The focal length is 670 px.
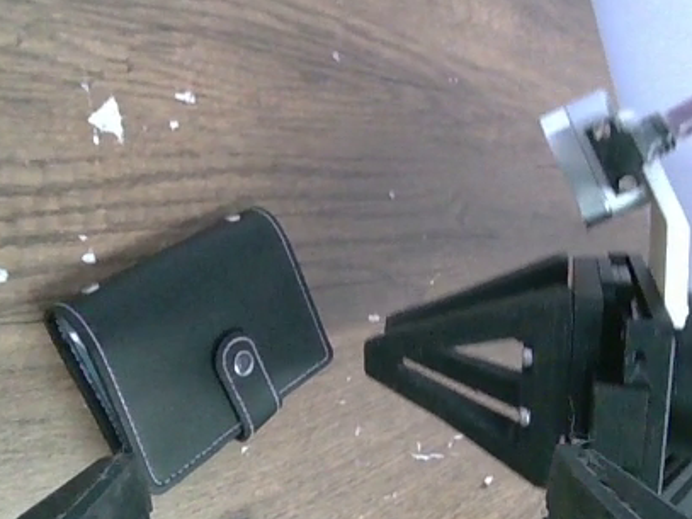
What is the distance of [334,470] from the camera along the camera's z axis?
31.5cm

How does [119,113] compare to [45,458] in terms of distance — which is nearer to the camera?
[45,458]

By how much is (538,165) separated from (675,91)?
30.4 cm

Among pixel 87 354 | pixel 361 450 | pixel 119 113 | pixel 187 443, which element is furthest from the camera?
pixel 361 450

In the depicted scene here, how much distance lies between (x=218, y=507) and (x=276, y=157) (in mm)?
164

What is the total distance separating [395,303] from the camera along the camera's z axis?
0.374 meters

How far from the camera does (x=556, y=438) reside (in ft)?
0.705

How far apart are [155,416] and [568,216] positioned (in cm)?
43.1

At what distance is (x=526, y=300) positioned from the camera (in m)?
0.221

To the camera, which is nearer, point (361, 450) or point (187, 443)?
point (187, 443)

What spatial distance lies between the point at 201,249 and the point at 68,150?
6.2cm

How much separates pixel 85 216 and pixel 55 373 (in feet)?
0.195

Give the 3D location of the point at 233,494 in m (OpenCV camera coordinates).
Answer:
(-0.046, 0.096, 0.272)

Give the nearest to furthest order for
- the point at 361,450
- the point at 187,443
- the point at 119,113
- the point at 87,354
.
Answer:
1. the point at 87,354
2. the point at 187,443
3. the point at 119,113
4. the point at 361,450

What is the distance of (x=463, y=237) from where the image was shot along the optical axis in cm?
44.0

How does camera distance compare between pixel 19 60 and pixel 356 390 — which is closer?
pixel 19 60

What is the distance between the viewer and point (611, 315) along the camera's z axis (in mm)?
213

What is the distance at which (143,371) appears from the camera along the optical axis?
0.761ft

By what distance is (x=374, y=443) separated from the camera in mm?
338

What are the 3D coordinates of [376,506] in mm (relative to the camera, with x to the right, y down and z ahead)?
(15, 121, 330)

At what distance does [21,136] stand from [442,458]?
27.0cm

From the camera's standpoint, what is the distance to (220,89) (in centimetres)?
31.4

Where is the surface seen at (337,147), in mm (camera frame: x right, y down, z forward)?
(-5, -62, 367)
